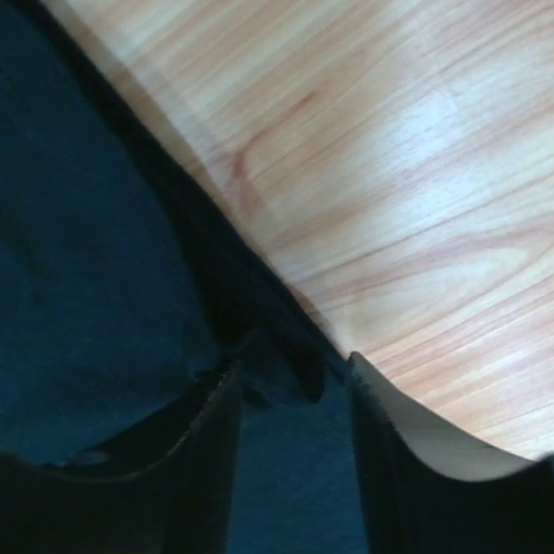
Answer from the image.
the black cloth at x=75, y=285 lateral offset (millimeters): 62 left
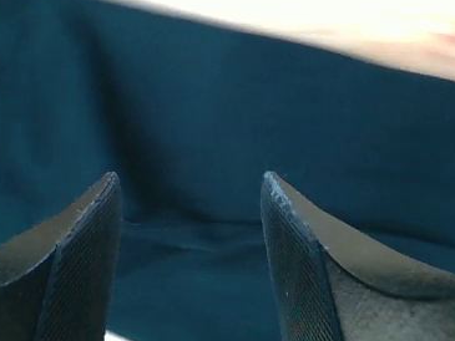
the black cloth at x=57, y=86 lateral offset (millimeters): 94 left
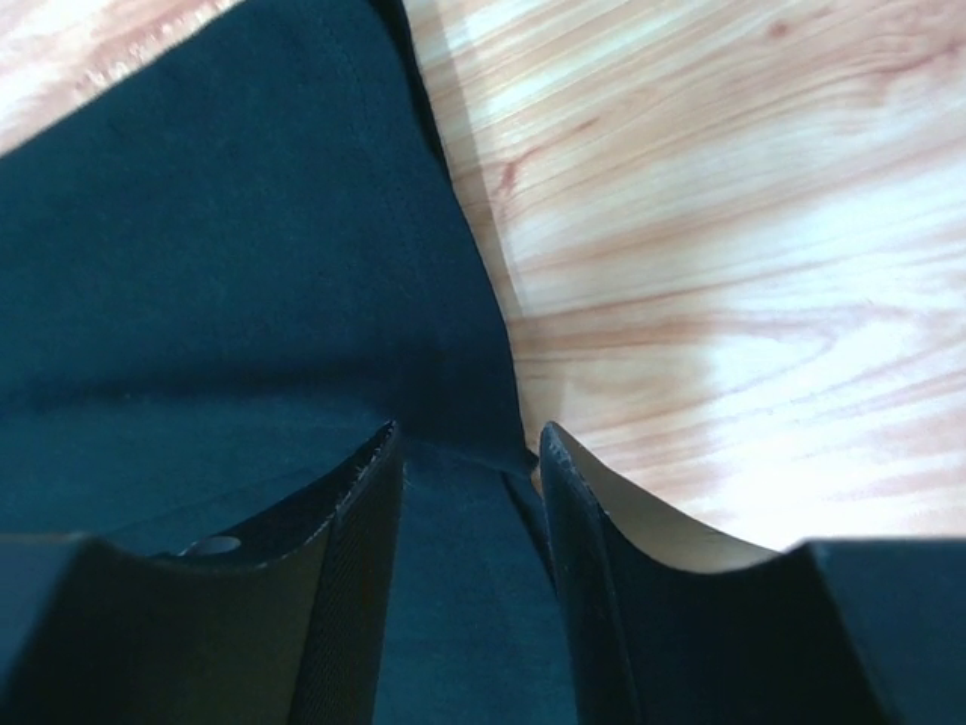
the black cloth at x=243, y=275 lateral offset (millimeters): 71 left
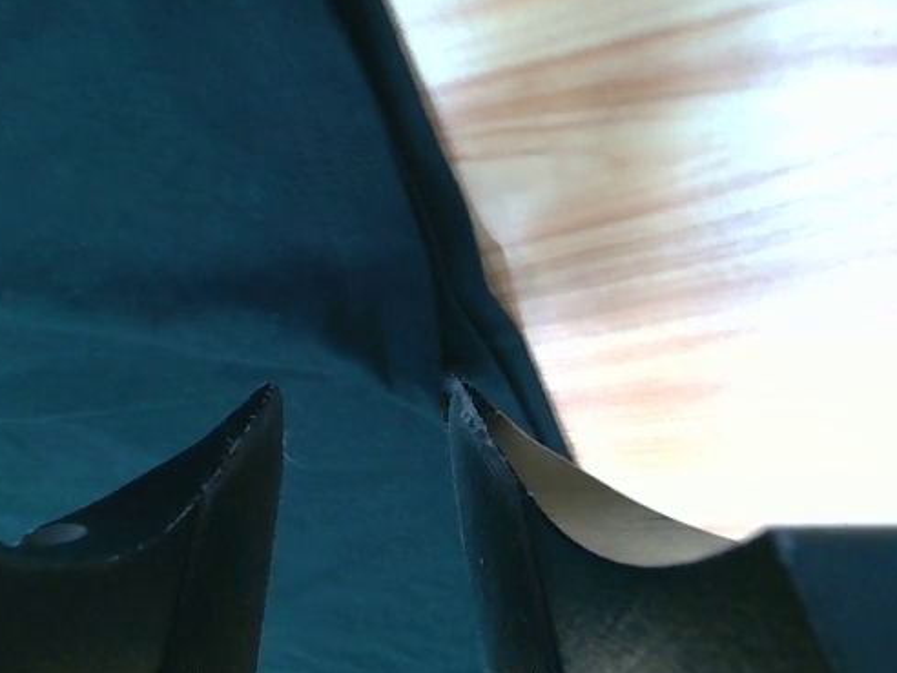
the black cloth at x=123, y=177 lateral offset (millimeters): 60 left
